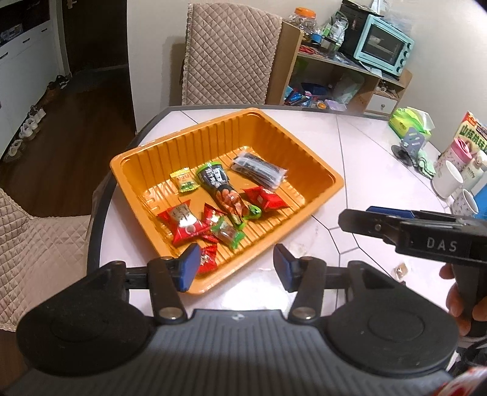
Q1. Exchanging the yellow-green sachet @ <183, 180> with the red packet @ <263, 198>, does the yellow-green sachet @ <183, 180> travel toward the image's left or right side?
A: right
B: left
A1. A

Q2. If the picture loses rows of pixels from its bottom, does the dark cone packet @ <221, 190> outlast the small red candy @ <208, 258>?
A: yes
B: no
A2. A

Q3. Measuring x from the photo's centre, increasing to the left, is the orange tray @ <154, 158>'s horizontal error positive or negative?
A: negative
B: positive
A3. B

